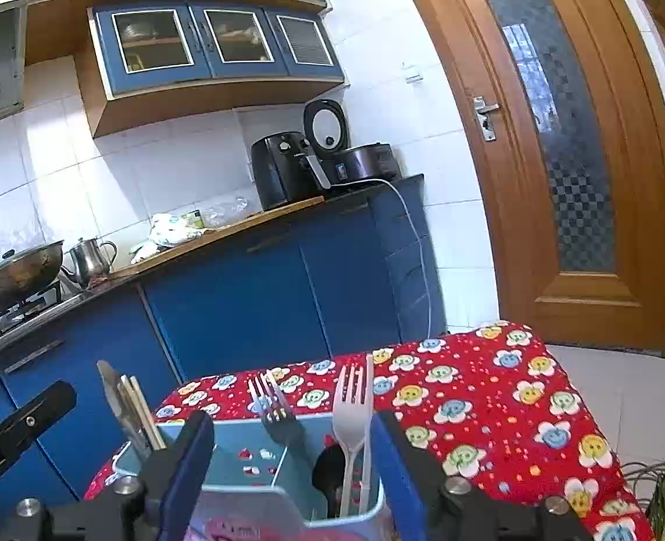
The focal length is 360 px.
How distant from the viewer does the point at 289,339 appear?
99.3 cm

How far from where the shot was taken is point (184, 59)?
97.8cm

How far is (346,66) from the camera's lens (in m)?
1.52

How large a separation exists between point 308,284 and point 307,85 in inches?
37.85

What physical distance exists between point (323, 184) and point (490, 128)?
69.5 centimetres

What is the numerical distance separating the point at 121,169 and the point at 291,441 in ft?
4.13

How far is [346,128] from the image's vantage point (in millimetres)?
1655

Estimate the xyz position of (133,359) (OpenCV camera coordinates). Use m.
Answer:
(-0.433, 0.186, 0.676)

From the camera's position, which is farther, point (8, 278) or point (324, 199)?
point (324, 199)

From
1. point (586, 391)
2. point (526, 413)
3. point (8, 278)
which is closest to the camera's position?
point (526, 413)

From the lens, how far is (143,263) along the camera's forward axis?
0.70 meters

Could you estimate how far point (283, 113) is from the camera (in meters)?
1.63

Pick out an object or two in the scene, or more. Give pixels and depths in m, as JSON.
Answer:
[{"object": "metal fork", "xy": [269, 402], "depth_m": 0.224}, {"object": "red flower-print tablecloth", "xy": [521, 417], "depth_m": 0.285}, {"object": "pale blue plastic utensil caddy", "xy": [254, 510], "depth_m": 0.166}, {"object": "metal knife", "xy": [112, 388], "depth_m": 0.231}, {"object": "dark spoon", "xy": [329, 469], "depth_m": 0.209}, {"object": "white plastic fork", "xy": [352, 423], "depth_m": 0.207}]

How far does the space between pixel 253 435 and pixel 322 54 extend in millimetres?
1669

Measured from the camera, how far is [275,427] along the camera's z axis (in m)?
0.22

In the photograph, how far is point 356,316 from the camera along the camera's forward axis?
3.945ft

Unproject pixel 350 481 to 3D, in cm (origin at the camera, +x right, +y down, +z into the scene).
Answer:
(1.5, 13.4, 20.1)

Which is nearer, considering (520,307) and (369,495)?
(369,495)
